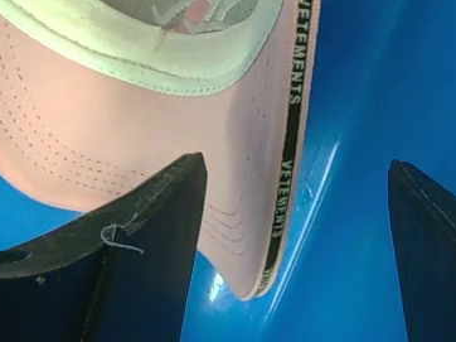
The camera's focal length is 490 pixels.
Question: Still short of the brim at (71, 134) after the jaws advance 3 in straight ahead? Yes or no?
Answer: No

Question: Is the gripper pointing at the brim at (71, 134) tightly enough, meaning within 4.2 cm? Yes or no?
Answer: No

